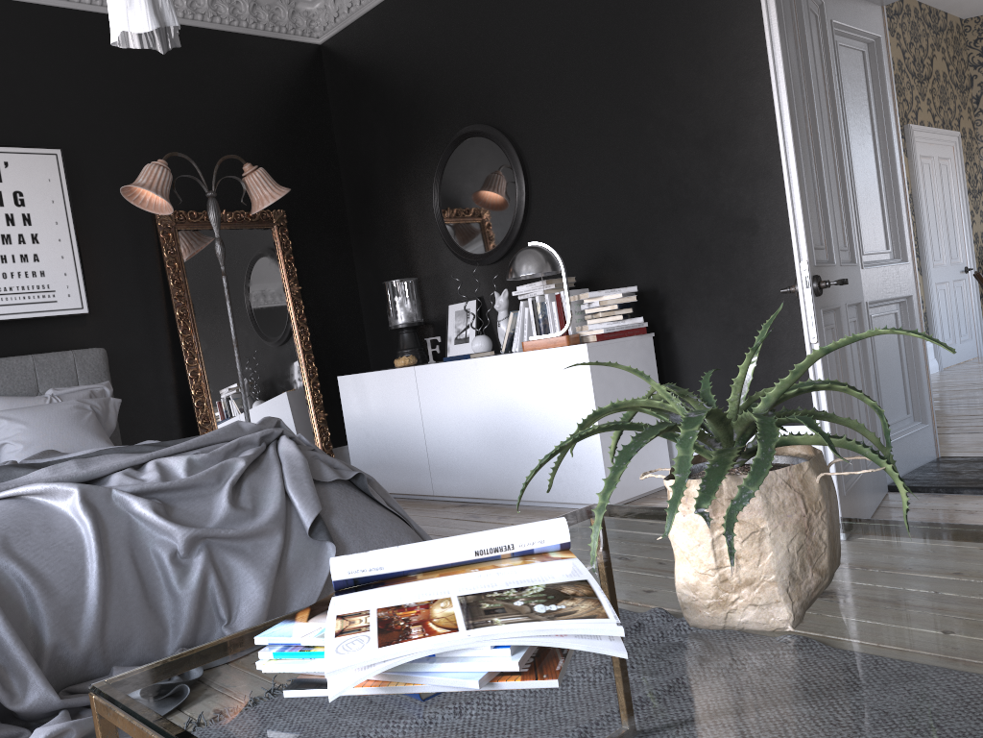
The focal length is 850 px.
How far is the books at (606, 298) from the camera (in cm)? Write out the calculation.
Edge pixels: (584, 299), (636, 297)
Actual span ≈ 29.0 cm
Apparent span = √((636 - 584)² + (299 - 297)²) = 52 px
Distance from the camera = focal length · actual span / apparent span = 850 · 29.0 / 52 = 474.0 cm
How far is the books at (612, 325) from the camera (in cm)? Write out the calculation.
Edge pixels: (577, 332), (647, 325)
Actual span ≈ 38.8 cm
Apparent span = √((647 - 577)² + (332 - 325)²) = 70 px
Distance from the camera = focal length · actual span / apparent span = 850 · 38.8 / 70 = 471.1 cm
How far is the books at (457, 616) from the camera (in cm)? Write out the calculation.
Edge pixels: (324, 648), (614, 606)
Actual span ≈ 35.5 cm
Apparent span = √((614 - 324)² + (648 - 606)²) = 293 px
Distance from the camera = focal length · actual span / apparent span = 850 · 35.5 / 293 = 103.0 cm
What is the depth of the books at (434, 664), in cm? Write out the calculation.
Edge pixels: (257, 660), (530, 659)
Actual span ≈ 34.0 cm
Apparent span = √((530 - 257)² + (660 - 659)²) = 273 px
Distance from the camera = focal length · actual span / apparent span = 850 · 34.0 / 273 = 105.9 cm
